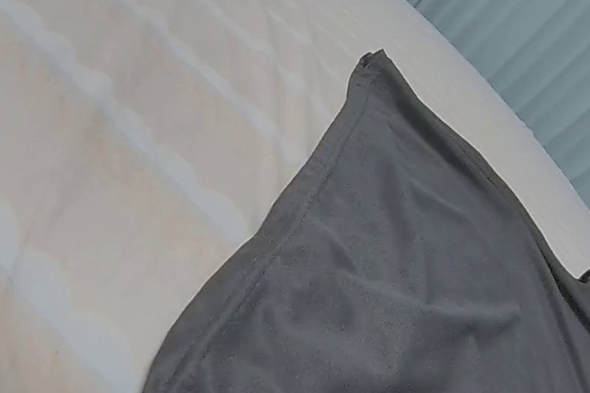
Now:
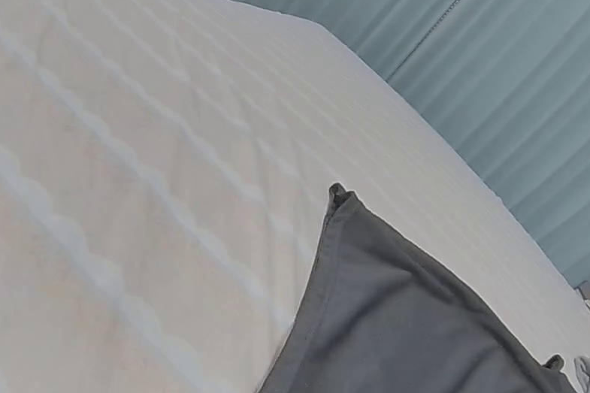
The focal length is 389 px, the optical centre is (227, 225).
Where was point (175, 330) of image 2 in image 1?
[167, 141]
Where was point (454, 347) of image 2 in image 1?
[484, 231]
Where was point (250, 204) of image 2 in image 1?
[259, 56]
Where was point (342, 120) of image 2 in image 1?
[362, 19]
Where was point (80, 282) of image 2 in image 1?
[64, 85]
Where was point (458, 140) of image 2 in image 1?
[488, 72]
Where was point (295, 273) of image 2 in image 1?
[307, 121]
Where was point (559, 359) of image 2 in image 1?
out of view
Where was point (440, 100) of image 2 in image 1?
[468, 29]
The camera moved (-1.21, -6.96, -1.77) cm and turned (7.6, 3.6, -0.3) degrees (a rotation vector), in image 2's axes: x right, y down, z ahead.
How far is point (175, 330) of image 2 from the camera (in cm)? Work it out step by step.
Match in image 1: (167, 141)
Lens distortion: small
Without the rotation = (167, 141) rotated by (-7.6, -3.6, 0.3) degrees = (143, 193)
Disparity in y = 193 − 330 = -137 px
Pixels from centre = 193 − 225 = -32 px
Depth = (focal length × move down − pixels from centre × move ahead) ÷ disparity = (389 × (-6.96) − (-32) × (-1.77)) ÷ (-137) = (-2707.44 − 56.64) ÷ (-137) = -2764.08 ÷ (-137) = 20.2 cm
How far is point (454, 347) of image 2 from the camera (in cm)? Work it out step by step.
Match in image 1: (484, 231)
Lens distortion: too large to triangulate
Depth by eye ≈ 33.4 cm
